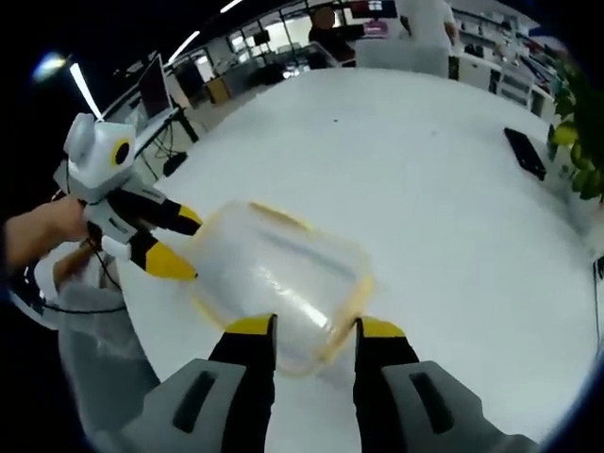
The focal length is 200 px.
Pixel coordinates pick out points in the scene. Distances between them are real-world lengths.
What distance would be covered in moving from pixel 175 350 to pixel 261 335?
23.1 cm

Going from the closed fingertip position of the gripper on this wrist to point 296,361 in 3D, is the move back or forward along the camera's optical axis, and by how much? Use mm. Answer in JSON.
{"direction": "forward", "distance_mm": 26}

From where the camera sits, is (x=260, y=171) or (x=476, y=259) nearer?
(x=476, y=259)

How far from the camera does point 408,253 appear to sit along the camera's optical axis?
7.72 inches

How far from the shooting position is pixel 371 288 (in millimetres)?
188

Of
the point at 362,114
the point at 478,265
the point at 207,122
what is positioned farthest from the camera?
the point at 207,122

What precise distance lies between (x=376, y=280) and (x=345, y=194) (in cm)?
12.3

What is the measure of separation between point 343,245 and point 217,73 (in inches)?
232.05

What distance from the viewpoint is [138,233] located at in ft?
0.42

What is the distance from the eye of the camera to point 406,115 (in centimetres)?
34.8

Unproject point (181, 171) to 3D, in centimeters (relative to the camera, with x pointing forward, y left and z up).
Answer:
(47.1, 36.9, 16.8)

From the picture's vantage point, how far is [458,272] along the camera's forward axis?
0.17 m

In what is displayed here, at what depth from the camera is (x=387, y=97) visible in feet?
1.37

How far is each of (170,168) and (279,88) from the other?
55.7 centimetres

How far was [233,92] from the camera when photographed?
12.155ft

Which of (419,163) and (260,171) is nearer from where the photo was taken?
(419,163)

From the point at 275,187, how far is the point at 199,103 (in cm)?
582.7

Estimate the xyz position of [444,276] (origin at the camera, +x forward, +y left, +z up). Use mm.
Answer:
(170, -140, -49)

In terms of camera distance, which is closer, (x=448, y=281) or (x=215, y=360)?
(x=215, y=360)

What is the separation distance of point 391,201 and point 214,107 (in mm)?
5335

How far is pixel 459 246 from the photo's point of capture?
0.18 metres

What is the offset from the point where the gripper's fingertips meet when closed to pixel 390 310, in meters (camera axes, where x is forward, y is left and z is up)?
(0.043, -0.066, -0.022)

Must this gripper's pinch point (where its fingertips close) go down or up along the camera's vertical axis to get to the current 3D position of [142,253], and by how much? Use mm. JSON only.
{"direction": "up", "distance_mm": 36}

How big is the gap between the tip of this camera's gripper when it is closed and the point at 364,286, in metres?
0.08

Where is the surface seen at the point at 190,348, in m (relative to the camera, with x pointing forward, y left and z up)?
(0.191, 0.156, -0.154)

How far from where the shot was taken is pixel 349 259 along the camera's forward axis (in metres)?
0.22

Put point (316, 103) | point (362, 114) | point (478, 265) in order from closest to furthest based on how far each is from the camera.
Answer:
1. point (478, 265)
2. point (362, 114)
3. point (316, 103)
